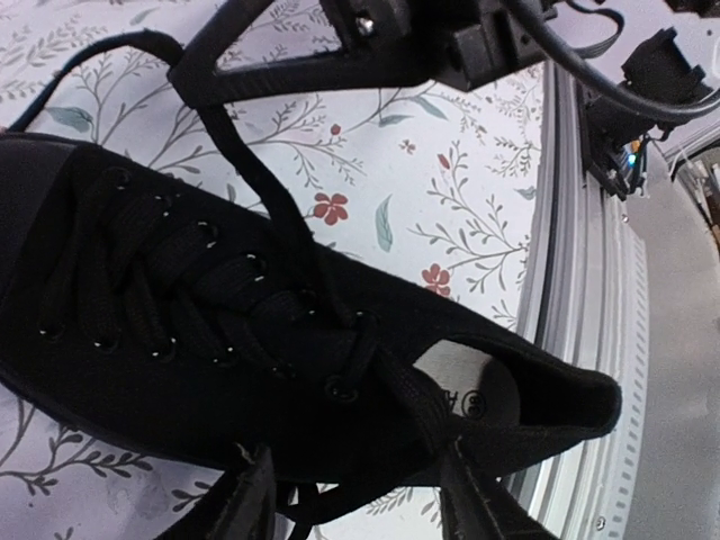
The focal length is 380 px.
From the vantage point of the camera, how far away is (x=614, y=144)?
1.124 feet

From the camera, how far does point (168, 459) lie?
3.95 inches

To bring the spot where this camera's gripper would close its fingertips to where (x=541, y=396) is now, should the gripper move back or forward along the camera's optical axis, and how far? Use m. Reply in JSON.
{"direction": "forward", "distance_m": 0.043}

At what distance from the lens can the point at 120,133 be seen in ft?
0.465

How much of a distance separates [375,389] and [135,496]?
95 millimetres

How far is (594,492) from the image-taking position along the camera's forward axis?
0.614 feet

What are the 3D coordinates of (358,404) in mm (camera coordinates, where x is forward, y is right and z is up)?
(94, 0, -36)

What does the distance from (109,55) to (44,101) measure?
4.3 centimetres

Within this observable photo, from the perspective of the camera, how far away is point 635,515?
0.198 metres

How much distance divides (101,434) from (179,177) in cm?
10.6

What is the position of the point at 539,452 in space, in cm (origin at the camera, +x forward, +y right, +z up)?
(11.0, 6.2, -6.4)

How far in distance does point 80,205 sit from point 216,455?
0.251 ft

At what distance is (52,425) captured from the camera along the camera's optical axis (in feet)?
0.315

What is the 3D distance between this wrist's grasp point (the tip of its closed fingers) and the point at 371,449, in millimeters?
5

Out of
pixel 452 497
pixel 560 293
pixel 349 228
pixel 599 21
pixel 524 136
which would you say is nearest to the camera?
pixel 452 497

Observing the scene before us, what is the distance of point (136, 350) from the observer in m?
0.086

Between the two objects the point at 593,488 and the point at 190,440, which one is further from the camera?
the point at 593,488

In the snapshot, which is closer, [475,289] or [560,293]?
[475,289]

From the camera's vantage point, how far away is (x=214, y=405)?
0.302 feet

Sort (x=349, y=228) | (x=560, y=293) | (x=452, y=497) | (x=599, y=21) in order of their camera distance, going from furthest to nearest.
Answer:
(x=599, y=21)
(x=560, y=293)
(x=349, y=228)
(x=452, y=497)

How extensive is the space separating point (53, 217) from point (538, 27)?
0.138 meters

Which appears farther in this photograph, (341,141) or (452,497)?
(341,141)

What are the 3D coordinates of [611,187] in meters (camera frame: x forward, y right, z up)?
(0.320, 0.254, 0.077)

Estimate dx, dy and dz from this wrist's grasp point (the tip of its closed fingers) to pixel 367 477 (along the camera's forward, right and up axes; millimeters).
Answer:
(1, 3, -7)

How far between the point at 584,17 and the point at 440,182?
0.494m

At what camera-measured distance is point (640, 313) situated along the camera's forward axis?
277 mm

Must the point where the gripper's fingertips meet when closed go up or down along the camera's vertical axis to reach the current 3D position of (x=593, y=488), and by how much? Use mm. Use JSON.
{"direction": "down", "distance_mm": 94}
